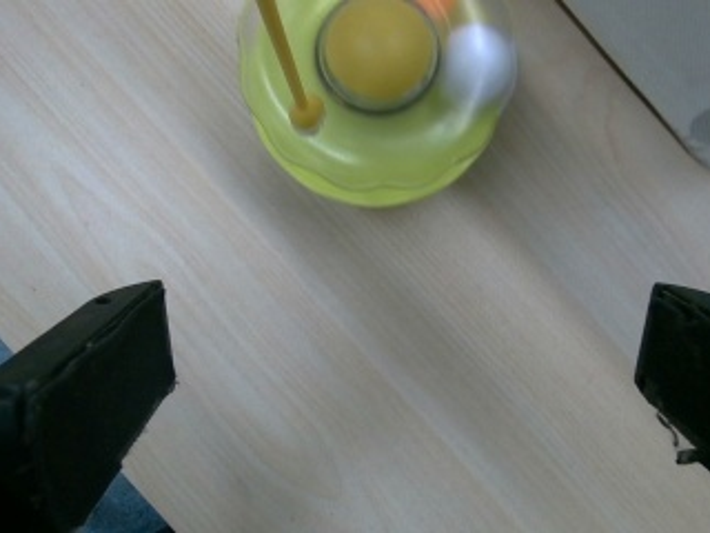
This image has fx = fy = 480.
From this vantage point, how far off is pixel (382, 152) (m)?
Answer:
0.146 metres
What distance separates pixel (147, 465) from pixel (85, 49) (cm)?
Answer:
17.2 centimetres
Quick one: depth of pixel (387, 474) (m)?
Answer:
0.197 metres
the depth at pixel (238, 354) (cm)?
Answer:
19.7 centimetres
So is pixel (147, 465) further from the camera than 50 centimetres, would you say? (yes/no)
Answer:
no
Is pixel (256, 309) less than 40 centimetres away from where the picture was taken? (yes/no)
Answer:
yes
